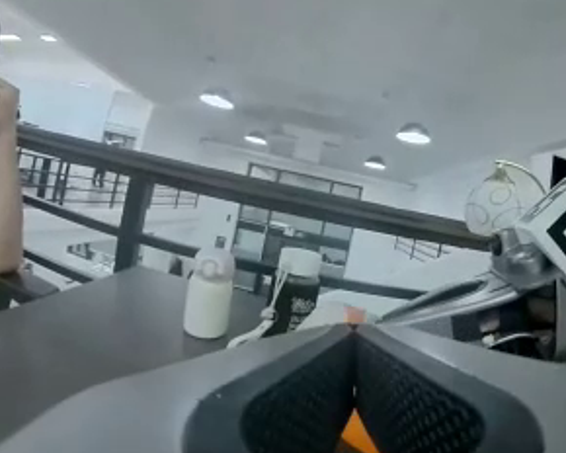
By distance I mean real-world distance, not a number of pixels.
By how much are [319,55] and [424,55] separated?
1.512 meters

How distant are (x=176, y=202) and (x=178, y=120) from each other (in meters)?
1.863

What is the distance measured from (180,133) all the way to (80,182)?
2035 mm

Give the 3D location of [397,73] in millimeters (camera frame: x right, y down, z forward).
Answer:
(1562, -2186, 3597)

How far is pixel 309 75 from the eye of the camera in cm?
423.3

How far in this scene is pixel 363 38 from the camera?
321.2 cm

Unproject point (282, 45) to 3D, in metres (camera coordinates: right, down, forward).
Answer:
(-0.112, -2.574, 3.799)

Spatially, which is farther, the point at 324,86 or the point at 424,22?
the point at 324,86

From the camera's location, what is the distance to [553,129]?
86.68 inches

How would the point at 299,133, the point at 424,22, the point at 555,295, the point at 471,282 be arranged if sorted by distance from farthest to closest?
the point at 299,133, the point at 424,22, the point at 471,282, the point at 555,295

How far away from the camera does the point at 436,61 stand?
3.138m

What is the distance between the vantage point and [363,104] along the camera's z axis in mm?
4493

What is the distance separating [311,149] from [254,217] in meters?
2.660

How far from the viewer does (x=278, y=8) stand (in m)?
3.152

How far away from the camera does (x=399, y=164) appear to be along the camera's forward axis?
5652 millimetres

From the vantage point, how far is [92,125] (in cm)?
469.7

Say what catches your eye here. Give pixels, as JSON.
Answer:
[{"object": "thin orange strip", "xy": [356, 442]}]

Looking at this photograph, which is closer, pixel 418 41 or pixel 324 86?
pixel 418 41
